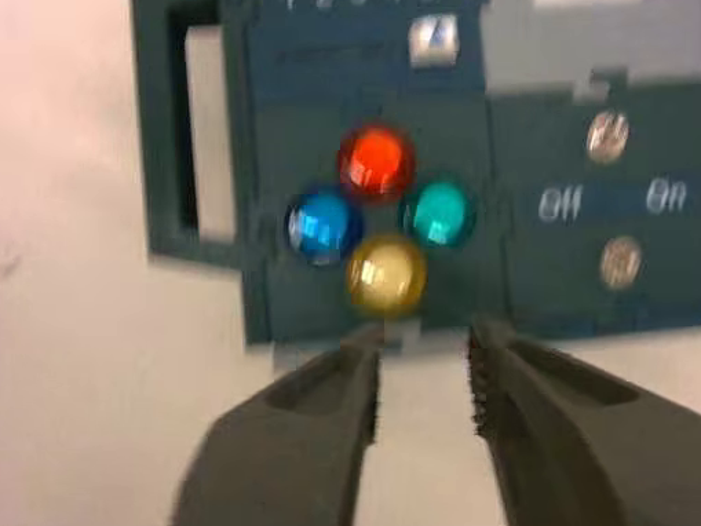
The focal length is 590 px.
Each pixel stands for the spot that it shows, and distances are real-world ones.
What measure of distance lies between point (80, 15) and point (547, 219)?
10.96 inches

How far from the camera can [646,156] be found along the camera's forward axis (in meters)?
0.240

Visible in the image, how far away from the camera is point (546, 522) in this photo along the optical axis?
105mm

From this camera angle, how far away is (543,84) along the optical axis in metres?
0.242

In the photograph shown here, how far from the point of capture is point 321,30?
0.799ft

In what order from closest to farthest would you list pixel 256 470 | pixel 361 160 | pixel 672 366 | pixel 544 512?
pixel 256 470 → pixel 544 512 → pixel 361 160 → pixel 672 366

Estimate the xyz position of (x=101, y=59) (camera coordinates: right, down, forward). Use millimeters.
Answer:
(-139, -114, 331)

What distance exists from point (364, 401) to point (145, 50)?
20.5 cm

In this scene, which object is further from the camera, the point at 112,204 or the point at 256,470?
the point at 112,204

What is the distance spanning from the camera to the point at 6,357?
0.333 m

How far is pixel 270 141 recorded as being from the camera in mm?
244

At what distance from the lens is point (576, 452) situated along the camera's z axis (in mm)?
78

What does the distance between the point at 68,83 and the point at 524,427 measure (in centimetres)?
32.3

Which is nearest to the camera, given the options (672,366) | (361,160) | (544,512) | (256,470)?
(256,470)

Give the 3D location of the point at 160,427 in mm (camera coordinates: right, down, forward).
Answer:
(-103, 90, 331)

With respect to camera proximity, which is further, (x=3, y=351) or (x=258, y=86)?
(x=3, y=351)

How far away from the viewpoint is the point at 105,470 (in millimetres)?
332

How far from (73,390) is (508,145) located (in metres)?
0.265

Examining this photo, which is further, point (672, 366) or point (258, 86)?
point (672, 366)

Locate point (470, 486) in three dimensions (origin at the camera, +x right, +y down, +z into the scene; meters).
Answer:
(0.067, 0.125, 0.326)

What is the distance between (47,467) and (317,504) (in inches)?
12.54

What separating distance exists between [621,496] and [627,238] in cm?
19.5

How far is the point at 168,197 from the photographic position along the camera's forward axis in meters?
0.245
